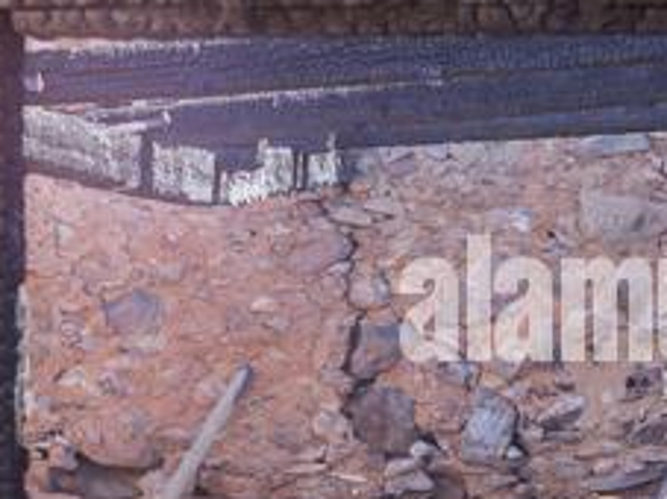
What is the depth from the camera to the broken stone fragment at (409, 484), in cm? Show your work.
Opposite edges: (383, 486), (433, 481)
Physical span across the line of sight: about 30.7 cm
Span in pixels = sqrt((433 - 383)^2 + (486 - 481)^2) = 50 px
Focal length: about 2030 px
Distance = focal length * physical span / span in pixels = 2030 * 30.7 / 50 = 1246.4 cm
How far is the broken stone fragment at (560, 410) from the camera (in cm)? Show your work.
Opposite edges: (543, 429), (582, 396)
Physical span across the line of sight: about 30.8 cm
Span in pixels = sqrt((582 - 543)^2 + (429 - 396)^2) = 51 px
Distance = focal length * physical span / span in pixels = 2030 * 30.8 / 51 = 1226.0 cm
